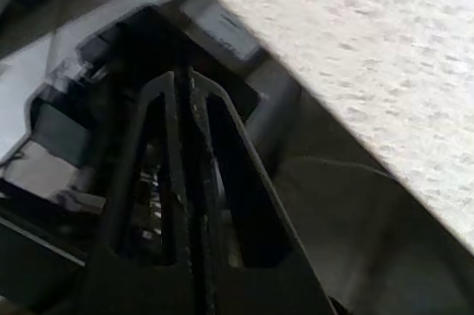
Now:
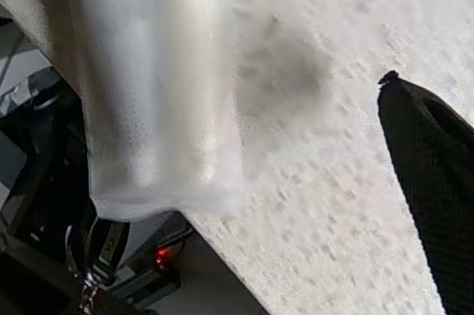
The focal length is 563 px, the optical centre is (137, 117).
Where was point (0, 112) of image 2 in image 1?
[55, 88]
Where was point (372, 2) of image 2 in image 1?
out of view
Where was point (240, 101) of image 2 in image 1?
out of view
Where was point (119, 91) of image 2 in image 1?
out of view
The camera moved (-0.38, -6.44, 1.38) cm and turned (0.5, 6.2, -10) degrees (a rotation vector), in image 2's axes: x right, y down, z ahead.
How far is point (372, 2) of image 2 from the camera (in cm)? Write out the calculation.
In image 1: out of view, so can't triangulate
Depth ~ 12.6 cm
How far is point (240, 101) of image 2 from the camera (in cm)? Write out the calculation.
In image 1: out of view, so can't triangulate
Depth ~ 14.2 cm
